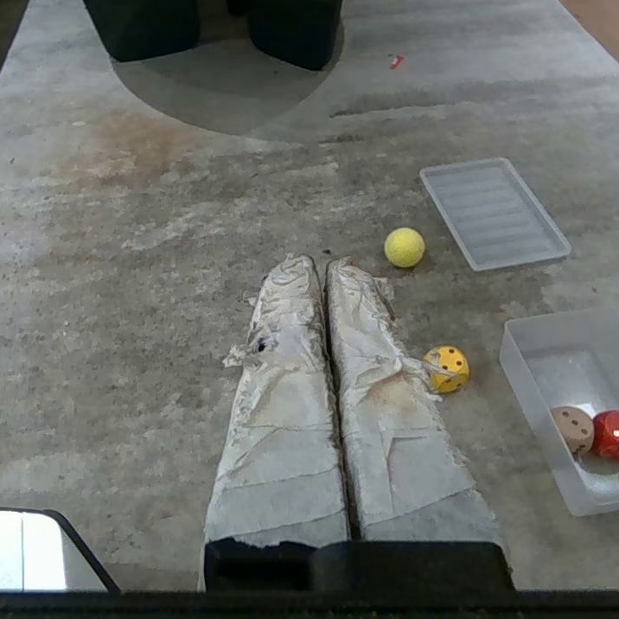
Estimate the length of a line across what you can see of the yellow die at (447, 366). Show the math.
Real size: about 6.4 cm
Opposite edges: (442, 346), (454, 390)
Size in pixels = sqrt((454 - 442)^2 + (390 - 346)^2) = 46 px
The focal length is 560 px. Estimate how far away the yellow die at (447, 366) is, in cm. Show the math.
Depth = focal length * real size / size in pixels = 560 * 6.4 / 46 = 77.9 cm
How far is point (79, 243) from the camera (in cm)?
102.8
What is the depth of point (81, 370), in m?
0.861
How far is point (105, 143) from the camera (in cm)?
121.4
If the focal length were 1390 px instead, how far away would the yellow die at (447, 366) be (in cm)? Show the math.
Depth = focal length * real size / size in pixels = 1390 * 6.4 / 46 = 193.4 cm
